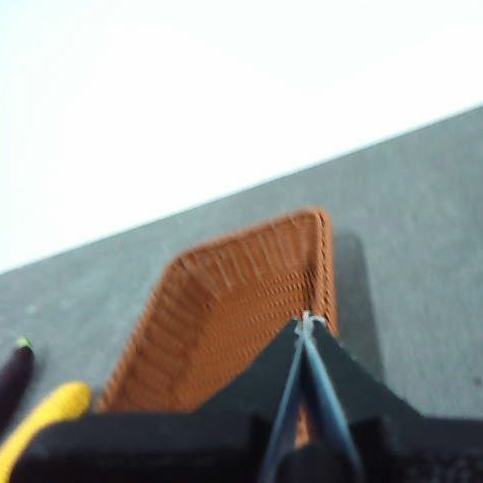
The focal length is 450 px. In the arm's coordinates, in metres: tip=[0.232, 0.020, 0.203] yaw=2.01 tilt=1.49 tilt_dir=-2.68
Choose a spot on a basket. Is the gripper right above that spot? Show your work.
Basket: at (231, 317)
Going straight down, the gripper lands: below the image
Offset right in the image ≈ -0.142 m
Offset up in the image ≈ 0.289 m
Image right, in the arm's axes = (cos(yaw), sin(yaw)) = (cos(2.01), sin(2.01)) = (-0.425, 0.905)
Image up, in the arm's axes = (-sin(yaw), cos(yaw)) = (-0.905, -0.425)
Move = offset right × image right + offset up × image up = -0.142 × (-0.425, 0.905) + 0.289 × (-0.905, -0.425) = (-0.201, -0.251) m
Goal = tip + move = (0.232, 0.020) + (-0.201, -0.251) = (0.031, -0.231) m
Length of the move = √((-0.201)² + (-0.251)²) = 0.322 m
Lined up (within 0.02 m)? 0.322 ≥ 0.02, so no
